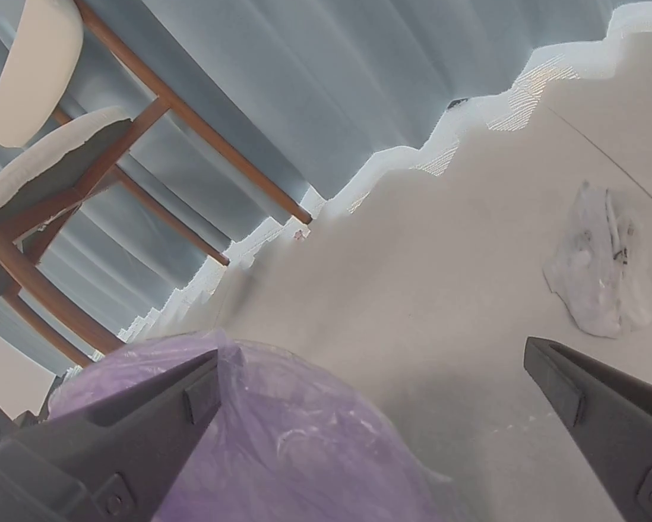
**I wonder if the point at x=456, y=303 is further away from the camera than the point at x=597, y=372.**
Yes.

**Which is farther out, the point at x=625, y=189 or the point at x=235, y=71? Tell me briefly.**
Looks like the point at x=235, y=71.

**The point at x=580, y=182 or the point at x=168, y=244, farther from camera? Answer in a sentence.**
The more distant is the point at x=168, y=244.

